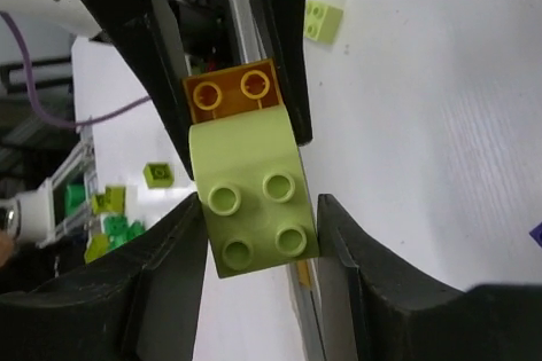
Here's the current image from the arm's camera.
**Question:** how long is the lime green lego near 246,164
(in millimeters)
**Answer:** 47 millimetres.

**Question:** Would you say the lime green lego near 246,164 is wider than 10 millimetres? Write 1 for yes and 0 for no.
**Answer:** 1

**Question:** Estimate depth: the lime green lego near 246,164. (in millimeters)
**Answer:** 133 millimetres.

